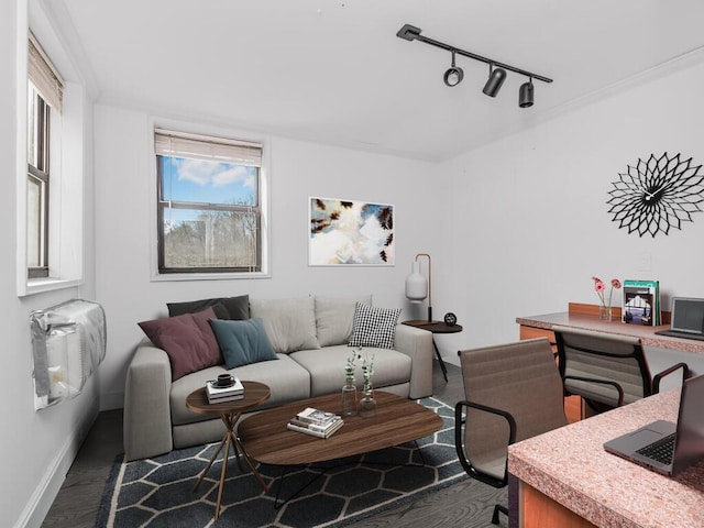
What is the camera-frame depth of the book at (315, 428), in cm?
203.9
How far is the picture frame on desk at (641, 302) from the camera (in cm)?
266.2
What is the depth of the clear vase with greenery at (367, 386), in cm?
229.5
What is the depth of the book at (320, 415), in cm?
211.9
